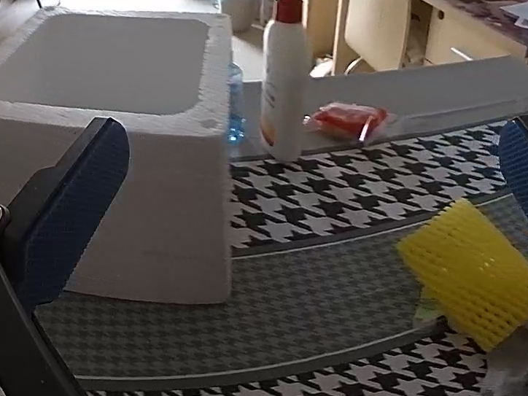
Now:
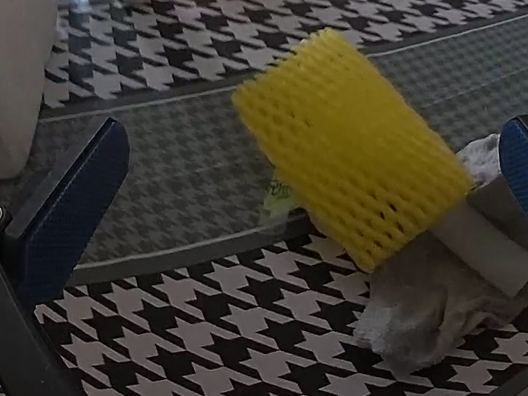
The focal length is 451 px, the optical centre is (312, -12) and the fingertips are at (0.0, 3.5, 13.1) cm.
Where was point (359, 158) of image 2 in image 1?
[485, 284]
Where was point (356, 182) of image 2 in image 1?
[483, 298]
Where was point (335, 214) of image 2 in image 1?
[470, 317]
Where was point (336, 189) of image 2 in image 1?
[471, 302]
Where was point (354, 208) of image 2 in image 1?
[481, 313]
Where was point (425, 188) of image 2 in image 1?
[525, 299]
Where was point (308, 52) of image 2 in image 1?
[449, 216]
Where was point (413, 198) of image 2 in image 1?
[518, 305]
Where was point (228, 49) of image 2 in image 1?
[369, 203]
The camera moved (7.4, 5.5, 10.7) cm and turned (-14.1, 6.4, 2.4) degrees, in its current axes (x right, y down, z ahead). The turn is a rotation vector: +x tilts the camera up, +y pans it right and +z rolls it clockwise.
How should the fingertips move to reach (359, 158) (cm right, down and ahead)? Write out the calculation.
In image 1: (485, 284)
Lens distortion: too large to triangulate
Estimated depth ≈ 18.9 cm
Right of the camera ≈ 2.1 cm
Down from the camera ≈ 7.5 cm
Offset = (right, down, depth) - fingertips = (2.1, 7.5, 18.9) - (0.0, 3.5, 13.1) = (2.1, 4.0, 5.8) cm
Would closing now pinch that exact spot? no
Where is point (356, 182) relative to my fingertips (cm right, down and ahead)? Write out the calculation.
In image 1: (483, 298)
Lens distortion: too large to triangulate
Estimated depth ≈ 18.3 cm
Right of the camera ≈ 1.9 cm
Down from the camera ≈ 8.5 cm
Offset = (right, down, depth) - fingertips = (1.9, 8.5, 18.3) - (0.0, 3.5, 13.1) = (1.9, 5.0, 5.2) cm
Would closing now pinch that exact spot? no
